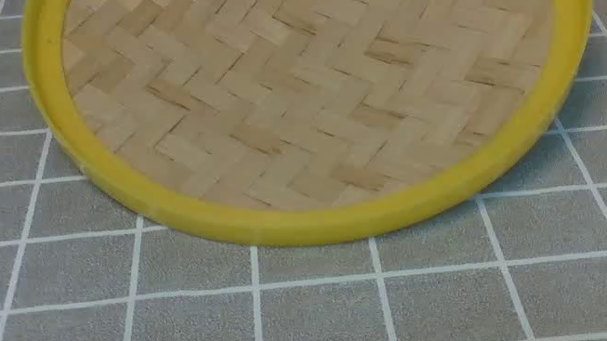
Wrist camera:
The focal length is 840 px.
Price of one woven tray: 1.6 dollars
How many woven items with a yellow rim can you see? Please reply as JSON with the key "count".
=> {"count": 1}
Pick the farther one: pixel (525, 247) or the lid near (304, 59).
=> The lid near (304, 59)
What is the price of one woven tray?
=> 1.6 dollars
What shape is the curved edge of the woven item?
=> It is rounded, like part of a circle or an oval.
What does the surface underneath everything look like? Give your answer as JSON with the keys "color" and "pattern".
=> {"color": "grey", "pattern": "grid of white lines"}
